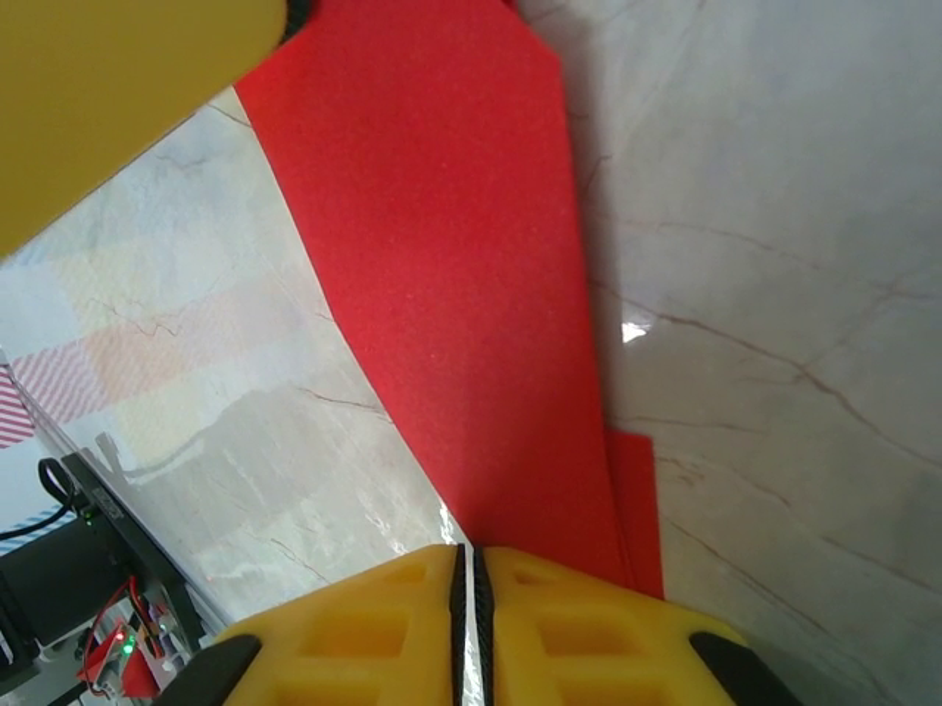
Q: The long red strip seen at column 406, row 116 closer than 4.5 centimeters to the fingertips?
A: No.
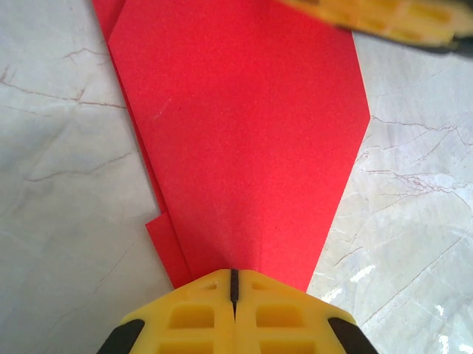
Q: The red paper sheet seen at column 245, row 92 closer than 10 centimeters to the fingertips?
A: Yes.
